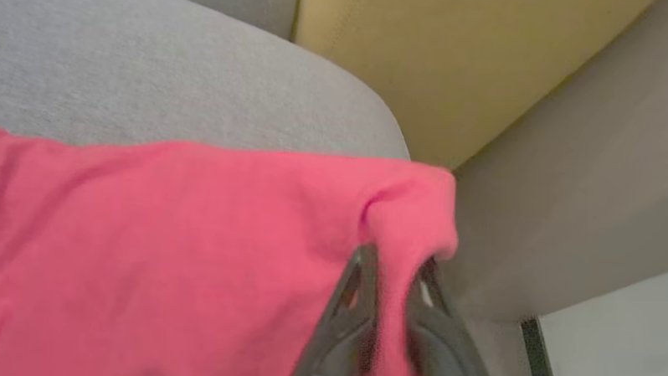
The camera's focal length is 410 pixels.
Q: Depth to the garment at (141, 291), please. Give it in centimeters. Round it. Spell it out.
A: sixteen centimetres
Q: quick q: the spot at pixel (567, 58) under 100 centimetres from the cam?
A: yes
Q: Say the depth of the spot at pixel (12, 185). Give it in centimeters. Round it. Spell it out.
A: nineteen centimetres
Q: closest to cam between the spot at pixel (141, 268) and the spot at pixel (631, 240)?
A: the spot at pixel (141, 268)
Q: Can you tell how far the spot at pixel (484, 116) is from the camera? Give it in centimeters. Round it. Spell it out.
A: fifty-two centimetres
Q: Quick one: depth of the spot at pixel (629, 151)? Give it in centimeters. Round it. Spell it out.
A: forty centimetres
